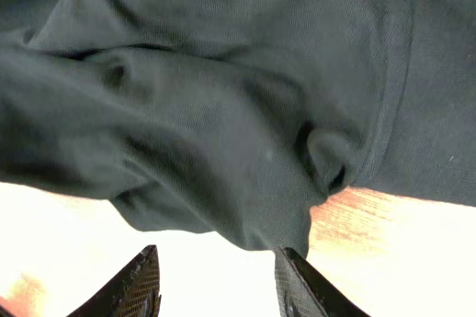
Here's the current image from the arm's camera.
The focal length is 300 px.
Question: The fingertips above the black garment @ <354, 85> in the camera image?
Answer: No

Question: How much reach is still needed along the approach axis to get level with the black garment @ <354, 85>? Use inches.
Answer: 4.0 inches

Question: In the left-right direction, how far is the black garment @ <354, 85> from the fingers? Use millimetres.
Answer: Right: 75 millimetres

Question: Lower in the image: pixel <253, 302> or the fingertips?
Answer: Pixel <253, 302>

